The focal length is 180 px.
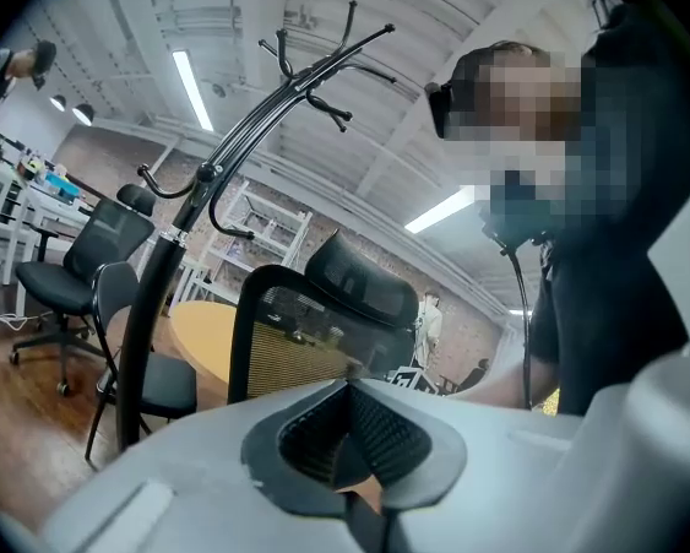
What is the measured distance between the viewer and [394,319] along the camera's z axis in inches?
20.06

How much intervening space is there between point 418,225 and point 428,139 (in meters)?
1.025

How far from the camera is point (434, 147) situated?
1723mm

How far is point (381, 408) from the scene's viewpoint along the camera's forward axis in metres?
0.073

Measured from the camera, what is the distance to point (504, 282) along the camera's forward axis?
3.025 metres

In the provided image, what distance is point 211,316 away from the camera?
2.208 feet

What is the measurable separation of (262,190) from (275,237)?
904 millimetres

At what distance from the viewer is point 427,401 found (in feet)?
0.232

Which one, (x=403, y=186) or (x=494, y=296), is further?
(x=494, y=296)

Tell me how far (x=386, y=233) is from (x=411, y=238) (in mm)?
427

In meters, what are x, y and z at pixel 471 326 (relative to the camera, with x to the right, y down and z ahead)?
(2.842, 1.103, 3.624)

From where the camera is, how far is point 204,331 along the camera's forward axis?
1.641 ft

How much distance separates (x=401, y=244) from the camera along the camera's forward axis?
10.688 feet

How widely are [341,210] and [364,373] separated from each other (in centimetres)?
297.0

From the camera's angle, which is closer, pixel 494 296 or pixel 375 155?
pixel 375 155

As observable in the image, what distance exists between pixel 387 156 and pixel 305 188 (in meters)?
1.568

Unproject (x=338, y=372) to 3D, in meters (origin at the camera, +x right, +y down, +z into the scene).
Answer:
(-0.014, 0.231, 0.414)

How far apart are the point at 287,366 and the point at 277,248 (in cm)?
219.9

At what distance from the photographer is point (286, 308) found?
1.151 ft

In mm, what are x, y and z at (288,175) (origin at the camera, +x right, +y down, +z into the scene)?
(-900, -1636, 2732)

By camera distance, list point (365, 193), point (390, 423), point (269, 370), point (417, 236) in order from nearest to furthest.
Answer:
point (390, 423)
point (269, 370)
point (365, 193)
point (417, 236)

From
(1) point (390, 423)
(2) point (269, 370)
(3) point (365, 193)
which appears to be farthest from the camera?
(3) point (365, 193)

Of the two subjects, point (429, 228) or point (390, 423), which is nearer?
point (390, 423)
